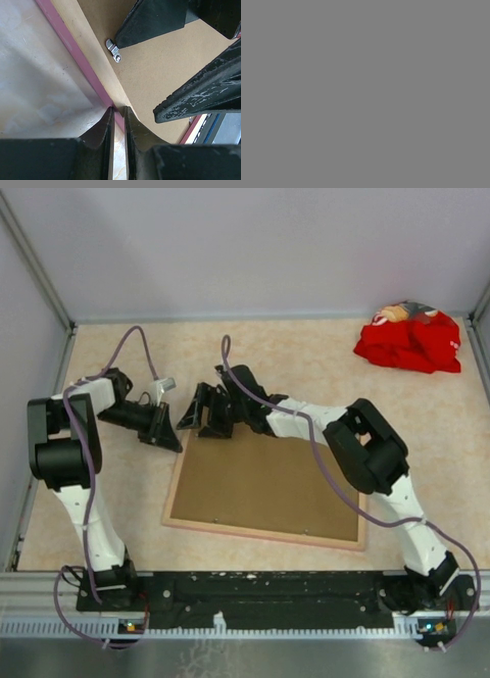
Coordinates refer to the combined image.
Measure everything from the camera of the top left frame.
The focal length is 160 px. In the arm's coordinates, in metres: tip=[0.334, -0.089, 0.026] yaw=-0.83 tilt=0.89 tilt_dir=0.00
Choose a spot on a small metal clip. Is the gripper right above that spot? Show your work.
Small metal clip: pixel (114, 50)
Spot straight below the gripper: (119, 111)
Error right in the picture ≈ 0.000 m
Error up in the picture ≈ 0.054 m
Picture right, in the arm's axes = (cos(yaw), sin(yaw)) = (cos(-0.83), sin(-0.83)) = (0.675, -0.738)
Picture up, in the arm's axes = (-sin(yaw), cos(yaw)) = (0.738, 0.675)
Move = error right * picture right + error up * picture up = 0.000 * (0.675, -0.738) + 0.054 * (0.738, 0.675) = (0.040, 0.036) m
New position = tip + move = (0.334, -0.089) + (0.040, 0.036) = (0.374, -0.053) m
Distance to move = sqrt(0.040^2 + 0.036^2) = 0.054 m
Lined up (within 0.02 m)? 0.054 >= 0.02, so no
